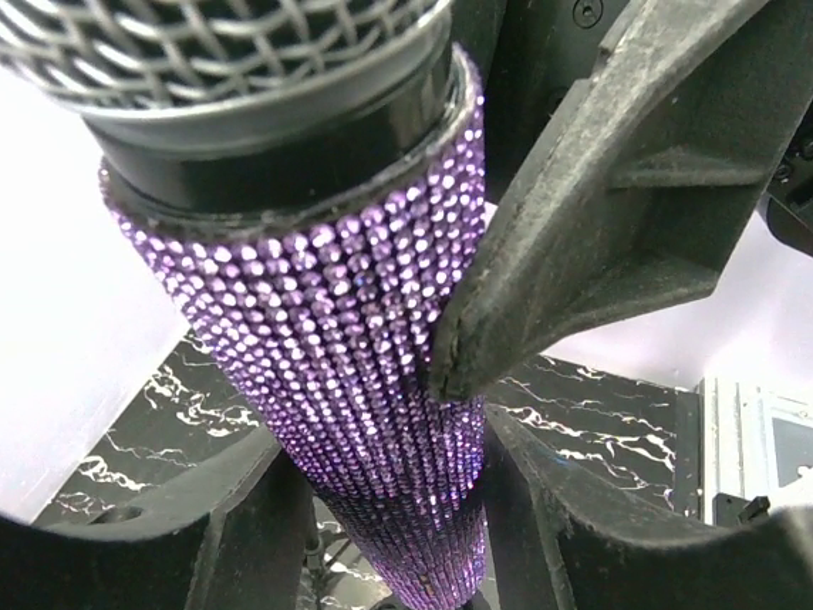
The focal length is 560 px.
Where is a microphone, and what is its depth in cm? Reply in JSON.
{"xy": [293, 142], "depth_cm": 4.8}
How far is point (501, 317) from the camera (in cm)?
6.3
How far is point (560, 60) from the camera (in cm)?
12.0
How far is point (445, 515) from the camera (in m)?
0.117
